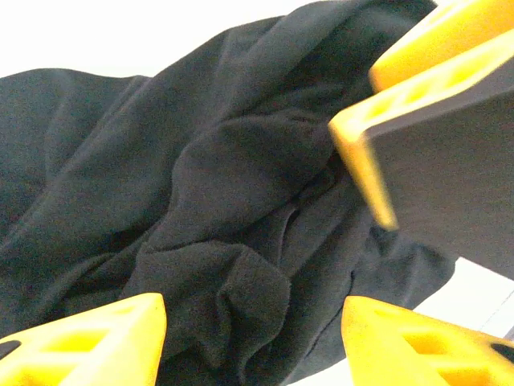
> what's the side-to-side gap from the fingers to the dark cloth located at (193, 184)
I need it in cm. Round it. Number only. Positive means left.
3
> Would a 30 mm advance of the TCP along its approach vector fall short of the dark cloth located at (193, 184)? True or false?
True.
